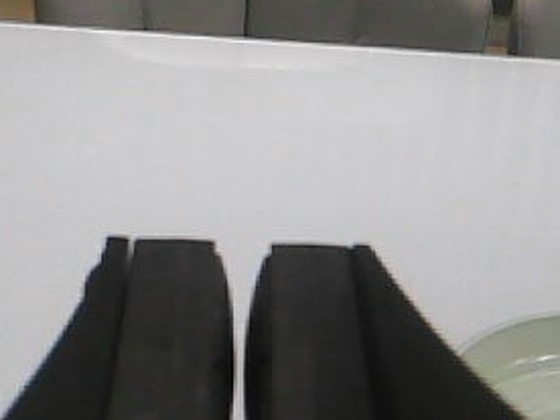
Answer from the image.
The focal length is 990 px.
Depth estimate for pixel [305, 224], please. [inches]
22.4 inches.

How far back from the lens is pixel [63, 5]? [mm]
996 millimetres.

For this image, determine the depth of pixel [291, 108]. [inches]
28.5 inches.

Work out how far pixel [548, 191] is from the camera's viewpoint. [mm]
633 millimetres.

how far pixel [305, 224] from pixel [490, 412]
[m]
0.483 metres.

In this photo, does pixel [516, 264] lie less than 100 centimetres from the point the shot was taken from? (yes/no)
Yes.

